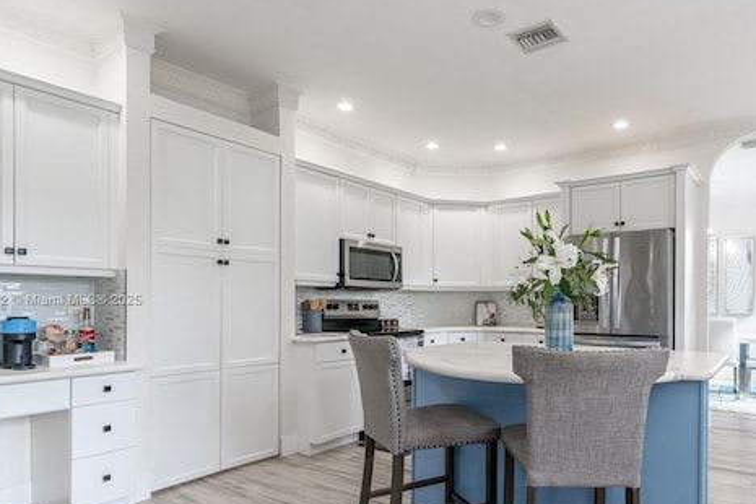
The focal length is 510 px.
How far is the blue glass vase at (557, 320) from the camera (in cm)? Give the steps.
Edge pixels: (557, 289), (557, 350)
Physical span: about 27.2 cm
Apparent span = 350 - 289 = 61 px
Depth = focal length * physical span / apparent span = 510 * 27.2 / 61 = 227.4 cm
